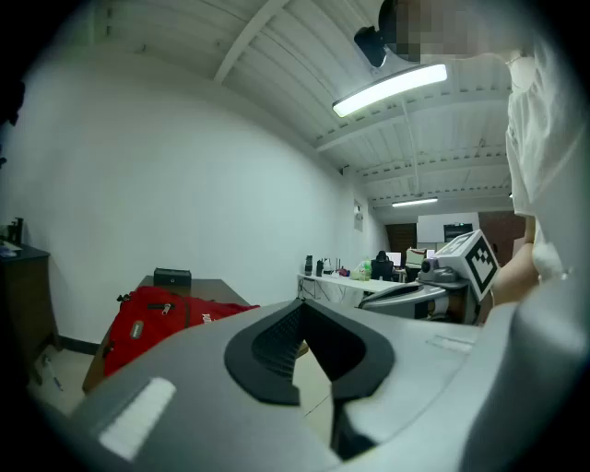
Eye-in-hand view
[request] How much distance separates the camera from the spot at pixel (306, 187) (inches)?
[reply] 75.4 in.
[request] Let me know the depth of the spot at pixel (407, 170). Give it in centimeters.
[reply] 237.9 cm.
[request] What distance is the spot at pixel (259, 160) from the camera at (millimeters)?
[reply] 1369 mm.
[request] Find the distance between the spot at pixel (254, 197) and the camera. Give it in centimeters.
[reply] 133.8 cm.
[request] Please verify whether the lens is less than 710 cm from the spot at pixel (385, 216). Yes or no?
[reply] Yes.
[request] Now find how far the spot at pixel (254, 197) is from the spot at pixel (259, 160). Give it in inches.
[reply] 16.9 in.
